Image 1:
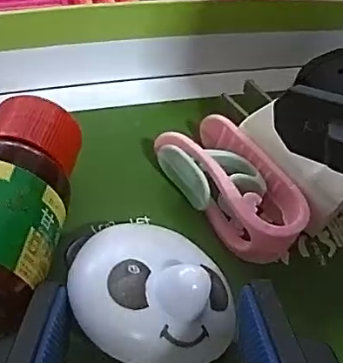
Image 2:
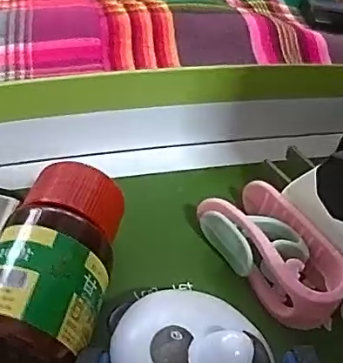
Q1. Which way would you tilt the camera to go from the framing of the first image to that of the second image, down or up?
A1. up

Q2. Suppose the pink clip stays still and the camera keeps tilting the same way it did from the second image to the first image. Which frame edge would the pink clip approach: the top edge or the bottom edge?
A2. the top edge

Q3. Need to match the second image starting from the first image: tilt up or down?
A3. up

